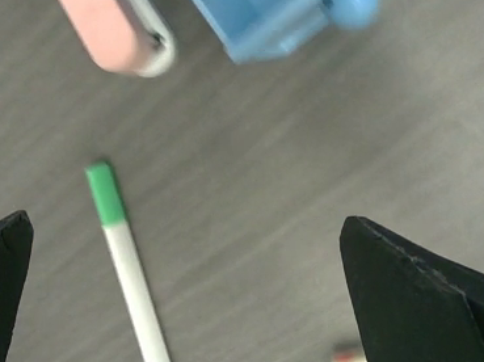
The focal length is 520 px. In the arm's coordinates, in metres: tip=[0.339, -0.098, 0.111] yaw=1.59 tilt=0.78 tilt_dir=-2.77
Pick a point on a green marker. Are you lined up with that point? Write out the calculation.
Green marker: pixel (101, 176)
Where the gripper would land, going straight down: (260, 168)
Error right in the image ≈ -0.078 m
Error up in the image ≈ -0.007 m
Image right, in the arm's axes = (cos(yaw), sin(yaw)) = (cos(1.59), sin(1.59)) = (-0.019, 1.000)
Image up, in the arm's axes = (-sin(yaw), cos(yaw)) = (-1.000, -0.019)
Move = error right * image right + error up * image up = -0.078 * (-0.019, 1.000) + (-0.007) * (-1.000, -0.019) = (0.008, -0.078) m
Goal = tip + move = (0.339, -0.098) + (0.008, -0.078) = (0.347, -0.176) m
Distance to move = sqrt(0.008^2 + (-0.078)^2) = 0.078 m
Lined up (within 0.02 m)? 0.078 >= 0.02, so no
